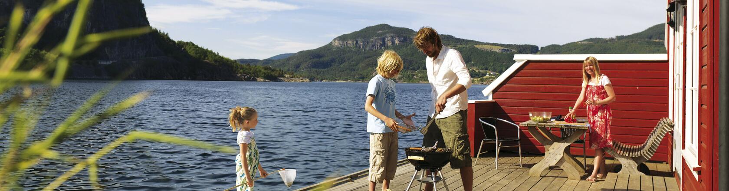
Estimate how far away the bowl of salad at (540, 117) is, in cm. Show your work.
Edge pixels: (529, 116), (551, 116)
Real span ≈ 22.4 cm
Apparent span = 551 − 529 = 22 px
Focal length ≈ 550 px
Distance = focal length × real span / apparent span = 550 × 22.4 / 22 = 560.0 cm
